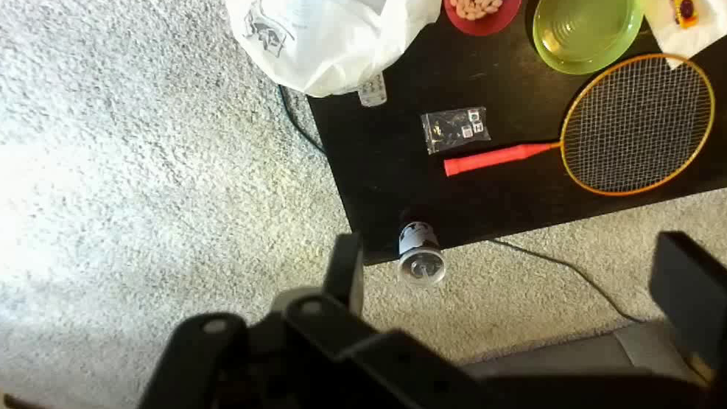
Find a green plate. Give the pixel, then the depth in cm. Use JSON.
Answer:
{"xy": [588, 18], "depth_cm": 86.8}

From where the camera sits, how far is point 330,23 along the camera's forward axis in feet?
2.087

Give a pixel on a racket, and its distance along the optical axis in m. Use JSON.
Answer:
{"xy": [636, 124], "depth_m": 0.984}

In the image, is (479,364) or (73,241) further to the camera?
(479,364)

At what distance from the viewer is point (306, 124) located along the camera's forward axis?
1387 millimetres

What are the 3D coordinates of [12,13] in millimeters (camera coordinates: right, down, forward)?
(-748, -410, 1214)

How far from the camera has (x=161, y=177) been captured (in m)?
1.464

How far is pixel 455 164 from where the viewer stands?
3.355 feet

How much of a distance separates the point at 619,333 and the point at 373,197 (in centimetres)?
121.5

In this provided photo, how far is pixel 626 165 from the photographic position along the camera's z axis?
1035 mm

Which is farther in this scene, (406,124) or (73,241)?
(73,241)

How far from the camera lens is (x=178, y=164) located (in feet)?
4.748

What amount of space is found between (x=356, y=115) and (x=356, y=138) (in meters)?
0.047

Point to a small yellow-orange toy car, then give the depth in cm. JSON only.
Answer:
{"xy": [684, 6], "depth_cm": 85.4}

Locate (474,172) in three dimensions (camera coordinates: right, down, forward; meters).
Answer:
(0.218, -0.062, 1.041)

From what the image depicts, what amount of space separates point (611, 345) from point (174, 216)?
144.6 cm

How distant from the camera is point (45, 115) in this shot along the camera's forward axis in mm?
1349

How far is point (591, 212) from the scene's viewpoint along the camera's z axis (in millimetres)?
1103

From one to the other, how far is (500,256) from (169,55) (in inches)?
41.54

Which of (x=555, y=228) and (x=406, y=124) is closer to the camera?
(x=406, y=124)

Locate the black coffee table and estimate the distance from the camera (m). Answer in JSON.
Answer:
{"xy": [390, 164], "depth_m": 1.028}
